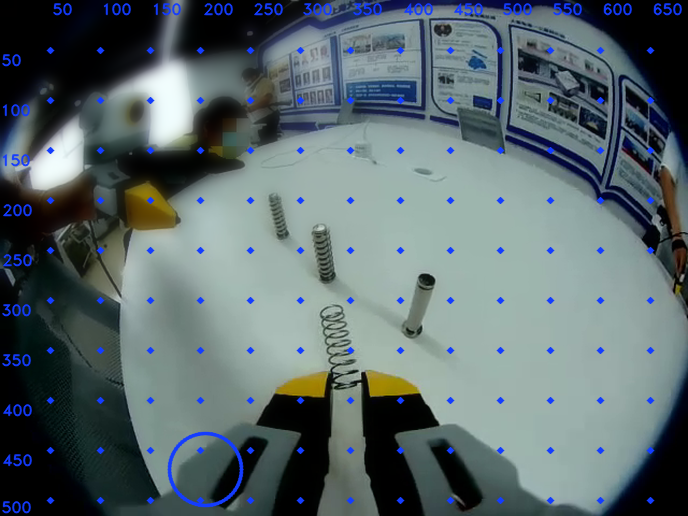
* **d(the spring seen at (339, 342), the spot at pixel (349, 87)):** 307 cm
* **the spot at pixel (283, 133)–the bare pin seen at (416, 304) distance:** 471 cm
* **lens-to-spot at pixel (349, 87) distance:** 220 cm
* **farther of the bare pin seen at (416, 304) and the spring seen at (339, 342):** the spring
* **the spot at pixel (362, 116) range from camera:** 239 cm
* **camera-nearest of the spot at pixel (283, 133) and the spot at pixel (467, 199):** the spot at pixel (467, 199)
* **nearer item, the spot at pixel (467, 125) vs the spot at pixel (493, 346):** the spot at pixel (493, 346)
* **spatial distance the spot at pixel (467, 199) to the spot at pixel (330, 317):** 31 cm
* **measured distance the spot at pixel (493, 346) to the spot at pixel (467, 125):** 138 cm
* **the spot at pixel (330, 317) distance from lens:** 19 cm
